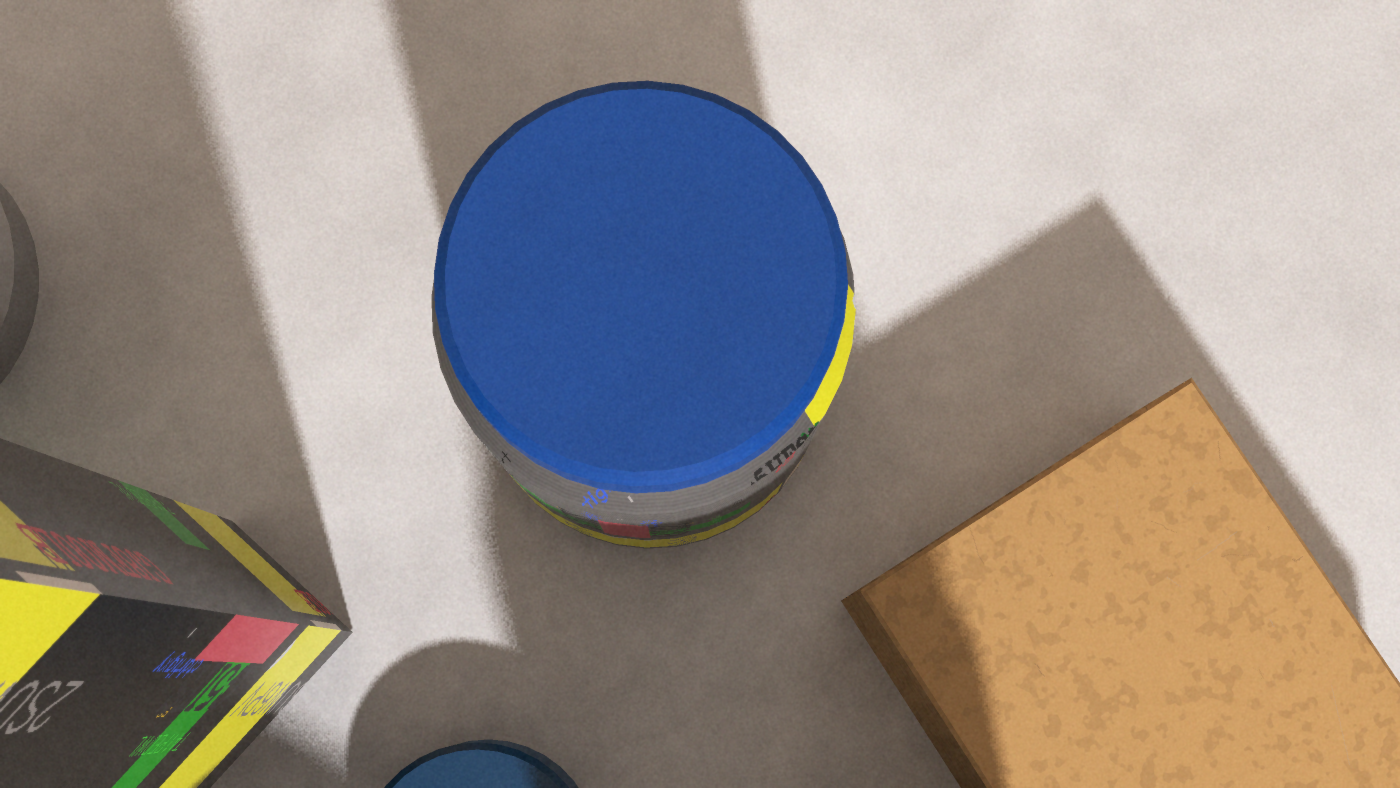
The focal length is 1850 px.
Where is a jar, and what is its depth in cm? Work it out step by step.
Position in the image: (643, 310)
Endpoints: (447, 212), (829, 403)
Span in pixels = √((829 − 447)² + (403 − 212)²) = 427 px
True span ≈ 7.0 cm
Distance = focal length × true span ÷ span in pixels = 1850 × 7.0 ÷ 427 = 30.3 cm
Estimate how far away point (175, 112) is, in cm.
40.0
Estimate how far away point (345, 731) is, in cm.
38.0
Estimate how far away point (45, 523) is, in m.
0.228
